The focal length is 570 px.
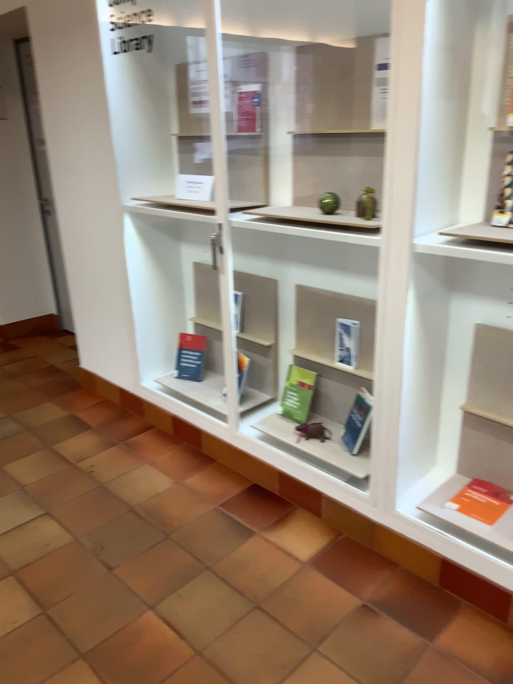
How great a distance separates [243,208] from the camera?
2.38 metres

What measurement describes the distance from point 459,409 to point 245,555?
96cm

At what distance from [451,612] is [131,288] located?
79.6 inches

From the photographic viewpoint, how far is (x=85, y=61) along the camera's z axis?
2650mm

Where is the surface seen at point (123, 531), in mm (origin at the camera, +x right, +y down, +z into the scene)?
(-522, 777, 2236)

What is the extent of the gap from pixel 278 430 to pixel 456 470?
2.55ft

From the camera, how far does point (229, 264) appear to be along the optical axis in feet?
7.65

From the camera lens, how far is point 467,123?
69.4 inches

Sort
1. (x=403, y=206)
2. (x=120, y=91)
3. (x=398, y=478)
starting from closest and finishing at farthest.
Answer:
(x=403, y=206) → (x=398, y=478) → (x=120, y=91)

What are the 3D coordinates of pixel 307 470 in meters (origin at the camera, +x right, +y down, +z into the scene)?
(0.21, 0.56, 2.34)

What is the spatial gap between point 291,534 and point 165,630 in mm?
609

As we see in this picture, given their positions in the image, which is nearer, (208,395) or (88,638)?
(88,638)

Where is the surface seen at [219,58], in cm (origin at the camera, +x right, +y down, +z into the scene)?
(-15, -118, 242)

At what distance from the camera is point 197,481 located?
2553mm

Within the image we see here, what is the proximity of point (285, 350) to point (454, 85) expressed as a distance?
4.37ft

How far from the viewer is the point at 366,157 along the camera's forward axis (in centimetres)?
212

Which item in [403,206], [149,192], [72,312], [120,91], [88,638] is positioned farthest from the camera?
[72,312]

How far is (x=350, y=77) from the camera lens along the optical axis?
205 cm

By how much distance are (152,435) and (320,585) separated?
1277 mm

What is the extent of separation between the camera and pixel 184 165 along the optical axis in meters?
2.78

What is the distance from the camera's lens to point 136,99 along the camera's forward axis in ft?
9.12

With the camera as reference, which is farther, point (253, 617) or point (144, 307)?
point (144, 307)

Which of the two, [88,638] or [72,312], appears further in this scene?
[72,312]
